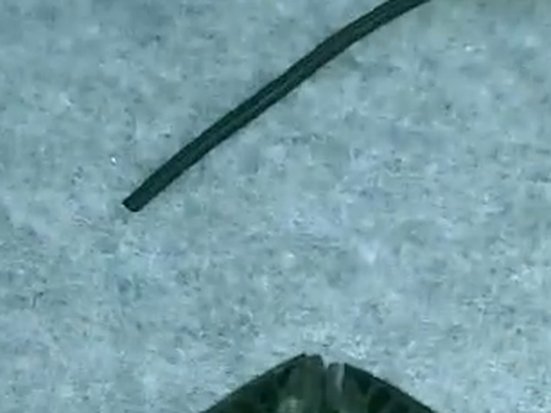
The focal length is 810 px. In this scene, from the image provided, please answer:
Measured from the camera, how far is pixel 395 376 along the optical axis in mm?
214

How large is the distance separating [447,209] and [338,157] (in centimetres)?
3.1

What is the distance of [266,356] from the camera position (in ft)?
0.710

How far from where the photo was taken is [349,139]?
0.654 ft

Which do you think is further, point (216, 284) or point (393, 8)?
point (216, 284)

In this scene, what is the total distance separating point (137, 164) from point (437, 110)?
7.5cm

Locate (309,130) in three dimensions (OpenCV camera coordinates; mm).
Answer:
(8, -19, 200)

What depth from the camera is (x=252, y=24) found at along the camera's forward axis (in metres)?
0.195

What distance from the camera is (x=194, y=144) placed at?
0.660 feet

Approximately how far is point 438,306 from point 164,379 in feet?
0.248

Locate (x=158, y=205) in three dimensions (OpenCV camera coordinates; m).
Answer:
(-0.029, 0.000, 0.208)

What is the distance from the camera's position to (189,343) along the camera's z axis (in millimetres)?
217

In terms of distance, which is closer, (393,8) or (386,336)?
(393,8)

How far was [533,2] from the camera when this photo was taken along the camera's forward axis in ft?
0.614

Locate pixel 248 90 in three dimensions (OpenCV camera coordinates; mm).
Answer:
(-6, -28, 199)

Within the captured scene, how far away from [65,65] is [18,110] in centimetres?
1.6

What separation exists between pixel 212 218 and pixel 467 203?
0.064 m

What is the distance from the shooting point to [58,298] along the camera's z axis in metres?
0.217

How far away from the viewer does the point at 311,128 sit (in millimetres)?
200

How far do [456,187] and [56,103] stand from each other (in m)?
0.099
